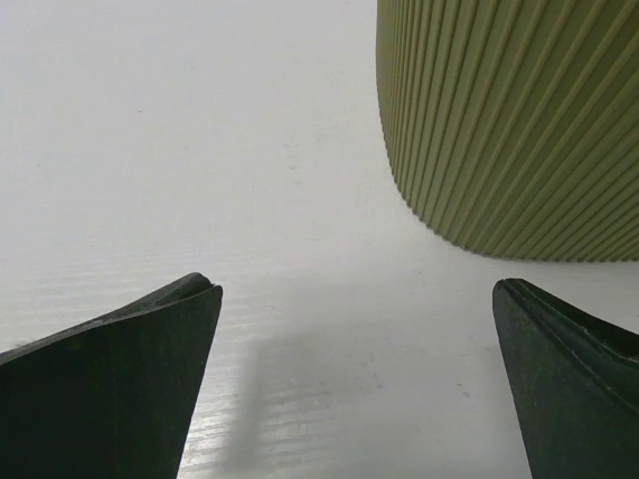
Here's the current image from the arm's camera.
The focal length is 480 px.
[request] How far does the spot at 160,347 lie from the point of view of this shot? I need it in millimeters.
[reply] About 113 millimeters.
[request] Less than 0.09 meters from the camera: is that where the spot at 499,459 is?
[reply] No
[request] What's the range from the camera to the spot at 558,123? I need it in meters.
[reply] Estimated at 0.130 meters.
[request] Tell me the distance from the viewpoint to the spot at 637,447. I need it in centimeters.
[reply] Looks like 7.0 centimeters.
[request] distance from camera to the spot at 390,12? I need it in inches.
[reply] About 6.9 inches.
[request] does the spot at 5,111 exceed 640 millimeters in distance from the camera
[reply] No
